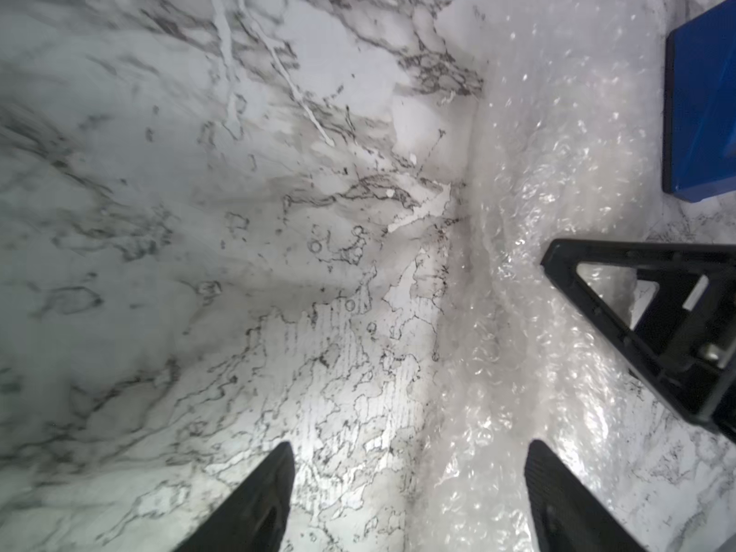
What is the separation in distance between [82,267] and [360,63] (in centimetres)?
13.6

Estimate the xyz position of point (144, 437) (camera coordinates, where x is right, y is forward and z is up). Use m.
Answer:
(-0.080, 0.121, -0.054)

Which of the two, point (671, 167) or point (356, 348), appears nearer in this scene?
point (356, 348)

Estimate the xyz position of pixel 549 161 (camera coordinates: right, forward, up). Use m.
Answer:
(0.099, 0.157, 0.058)

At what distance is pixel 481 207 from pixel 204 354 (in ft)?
0.500

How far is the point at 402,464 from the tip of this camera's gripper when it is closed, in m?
0.078

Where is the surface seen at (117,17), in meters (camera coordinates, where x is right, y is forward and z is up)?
(-0.086, 0.119, 0.084)

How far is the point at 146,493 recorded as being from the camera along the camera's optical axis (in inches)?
4.74

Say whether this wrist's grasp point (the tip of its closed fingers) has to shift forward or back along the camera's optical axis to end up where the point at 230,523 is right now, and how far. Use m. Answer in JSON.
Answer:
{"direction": "back", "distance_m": 0.027}

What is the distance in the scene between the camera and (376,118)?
156 mm

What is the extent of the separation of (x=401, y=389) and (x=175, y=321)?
0.104 metres

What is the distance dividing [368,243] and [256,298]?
0.182 ft

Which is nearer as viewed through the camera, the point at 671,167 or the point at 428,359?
the point at 428,359

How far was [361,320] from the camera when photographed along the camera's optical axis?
0.498 feet

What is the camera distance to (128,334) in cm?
12.0

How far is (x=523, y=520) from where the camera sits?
0.502ft

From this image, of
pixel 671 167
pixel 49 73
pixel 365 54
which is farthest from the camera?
pixel 671 167

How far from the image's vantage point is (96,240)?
0.117 meters

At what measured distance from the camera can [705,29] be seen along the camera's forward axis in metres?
0.232

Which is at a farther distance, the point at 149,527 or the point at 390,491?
the point at 390,491

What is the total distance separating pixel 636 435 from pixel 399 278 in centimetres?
27.0

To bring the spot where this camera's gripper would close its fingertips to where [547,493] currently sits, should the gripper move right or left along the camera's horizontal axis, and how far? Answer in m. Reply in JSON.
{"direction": "right", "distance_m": 0.035}

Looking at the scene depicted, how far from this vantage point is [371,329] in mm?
154

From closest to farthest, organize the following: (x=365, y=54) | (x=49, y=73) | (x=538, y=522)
1. (x=538, y=522)
2. (x=49, y=73)
3. (x=365, y=54)

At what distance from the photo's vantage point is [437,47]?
16.8cm

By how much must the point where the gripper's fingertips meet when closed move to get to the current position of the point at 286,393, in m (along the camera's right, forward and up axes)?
(-0.046, 0.045, 0.004)

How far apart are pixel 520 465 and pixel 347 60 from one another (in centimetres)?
21.1
